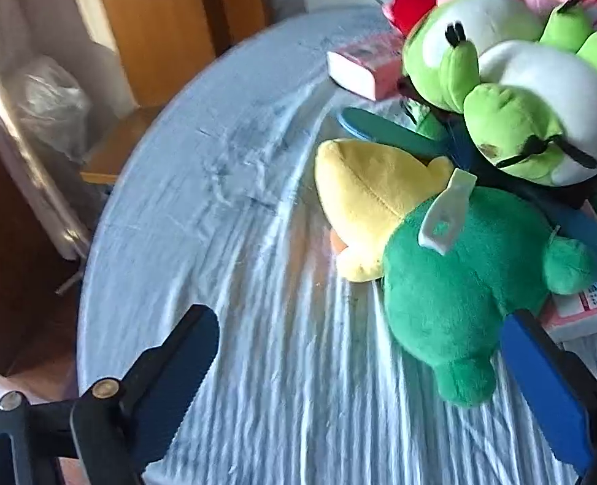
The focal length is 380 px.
Of the dark green plush at pixel column 454, row 282 and point column 343, row 57, the one nearer the lens is the dark green plush at pixel column 454, row 282.
The distance separating the dark green plush at pixel column 454, row 282 and the pale blue cloth at pixel column 247, row 233 is roughly 23.8 centimetres.
The distance between the camera and point column 453, row 77 comes out to 21.1 centimetres.
The camera is separated from the plastic bag at pixel column 50, row 104 by 90.8 centimetres.
Of point column 562, row 155 and the pale blue cloth at pixel column 247, row 233, the more remote from the camera is the pale blue cloth at pixel column 247, row 233.
Seen from the camera, point column 383, row 425 lies at a depth of 26.1 centimetres.
distance from the plastic bag at pixel column 50, row 104 to point column 453, row 77 is roughly 114.8 centimetres
Measured point to point, point column 343, row 57 and point column 201, row 266 are 30.9 centimetres apart.
